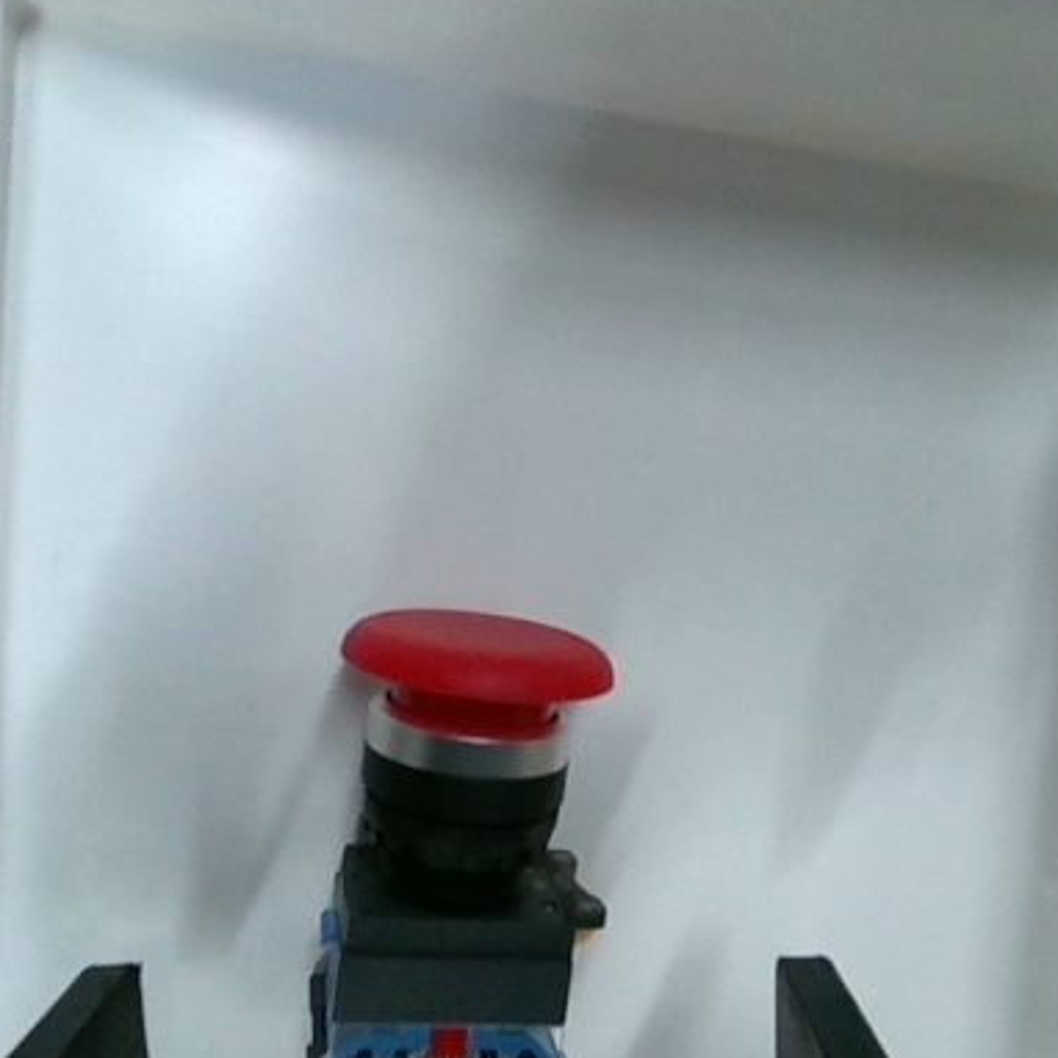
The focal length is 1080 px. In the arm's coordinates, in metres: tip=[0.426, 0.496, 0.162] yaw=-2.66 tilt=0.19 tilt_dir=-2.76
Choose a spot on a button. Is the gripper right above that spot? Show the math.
Button: pixel (458, 890)
Where the gripper would land: (459, 978)
Gap right in the picture ~ 0.000 m
Gap up in the picture ~ 0.017 m
Picture right, in the arm's axes = (cos(yaw), sin(yaw)) = (cos(-2.66), sin(-2.66)) = (-0.886, -0.463)
Picture up, in the arm's axes = (-sin(yaw), cos(yaw)) = (0.463, -0.886)
Move = gap right * picture right + gap up * picture up = 0.000 * (-0.886, -0.463) + 0.017 * (0.463, -0.886) = (0.008, -0.015) m
Target = tip + move = (0.426, 0.496) + (0.008, -0.015) = (0.434, 0.481) m
Length of the move = sqrt(0.008**2 + (-0.015)**2) = 0.017 m
Lined up (within 0.02 m)? 0.017 < 0.02, so yes
